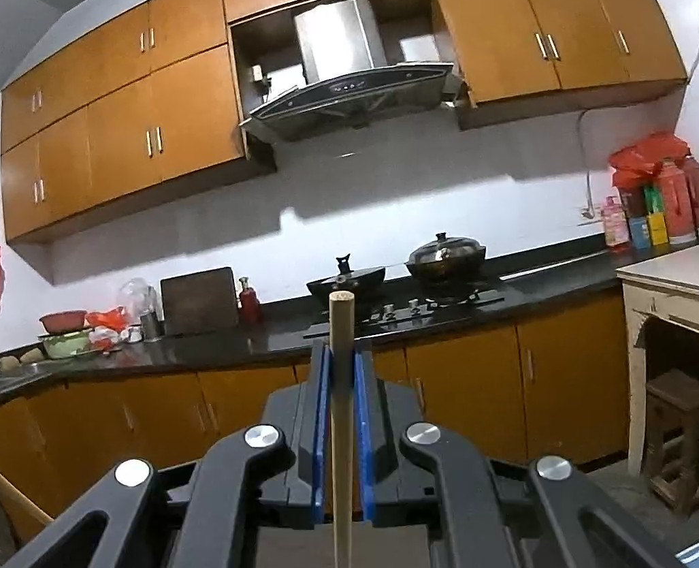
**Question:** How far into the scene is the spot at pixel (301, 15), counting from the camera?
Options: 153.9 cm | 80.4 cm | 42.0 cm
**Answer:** 153.9 cm

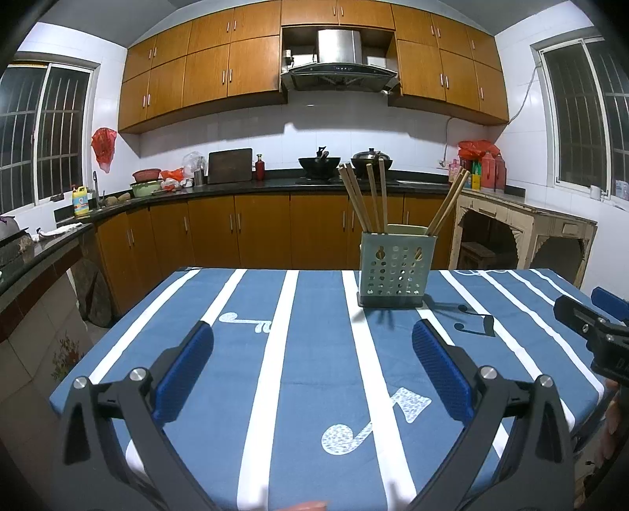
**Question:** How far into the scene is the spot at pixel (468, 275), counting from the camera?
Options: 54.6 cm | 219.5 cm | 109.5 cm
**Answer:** 54.6 cm

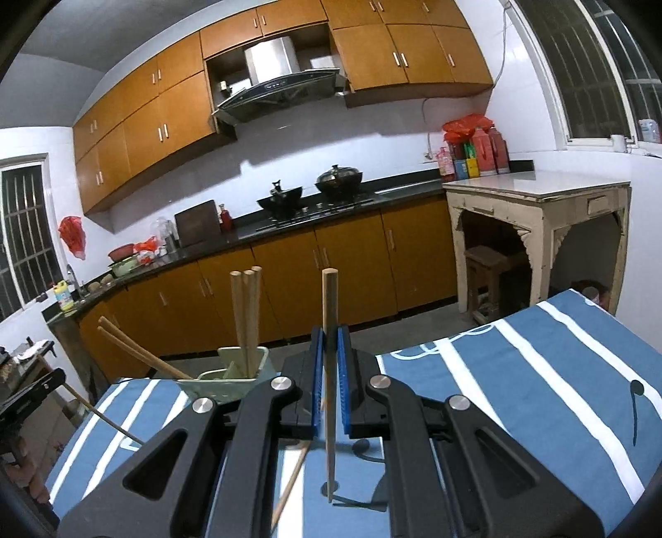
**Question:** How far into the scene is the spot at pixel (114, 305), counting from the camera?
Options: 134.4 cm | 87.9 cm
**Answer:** 134.4 cm

